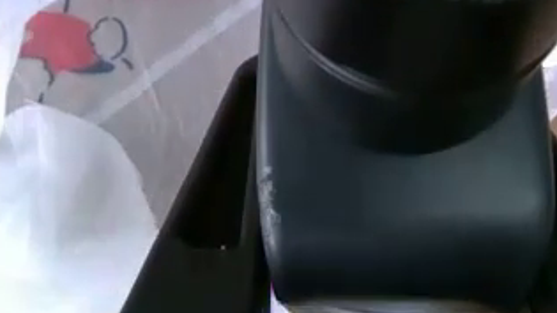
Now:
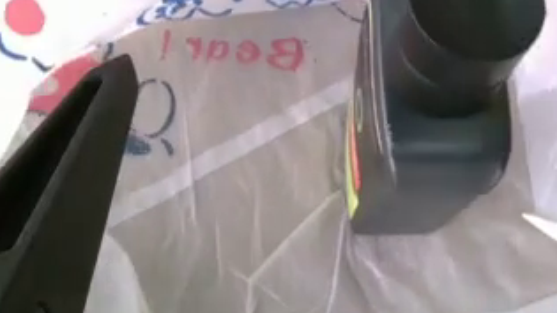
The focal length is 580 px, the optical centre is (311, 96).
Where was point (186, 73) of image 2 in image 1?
[130, 9]
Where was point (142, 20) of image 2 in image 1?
out of view
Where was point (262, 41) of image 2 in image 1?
out of view
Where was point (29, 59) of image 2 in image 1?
out of view
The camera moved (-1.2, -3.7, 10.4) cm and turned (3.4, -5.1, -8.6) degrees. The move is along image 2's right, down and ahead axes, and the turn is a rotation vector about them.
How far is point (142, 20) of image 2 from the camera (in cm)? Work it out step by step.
Same point in image 1: out of view, so can't triangulate
Estimated depth ≈ 24.1 cm
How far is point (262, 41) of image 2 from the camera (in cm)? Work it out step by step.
Same point in image 1: out of view, so can't triangulate
Estimated depth ≈ 26.8 cm
